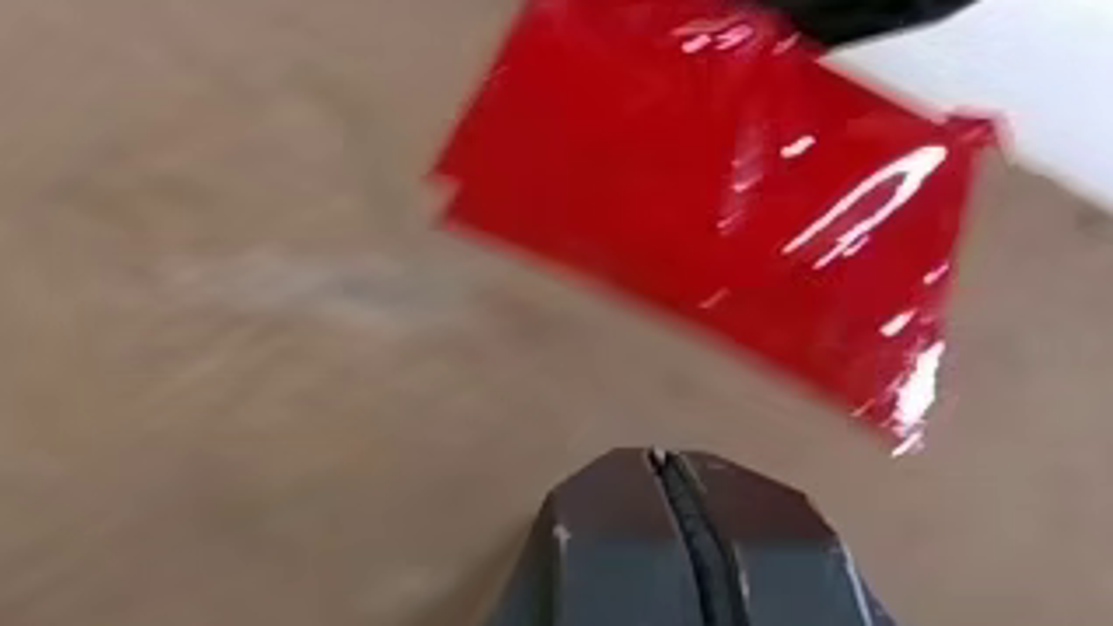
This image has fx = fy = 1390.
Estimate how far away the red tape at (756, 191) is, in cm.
13.4
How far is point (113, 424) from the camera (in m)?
0.10
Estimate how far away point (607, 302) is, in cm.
12.0
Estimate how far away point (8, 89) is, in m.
0.11
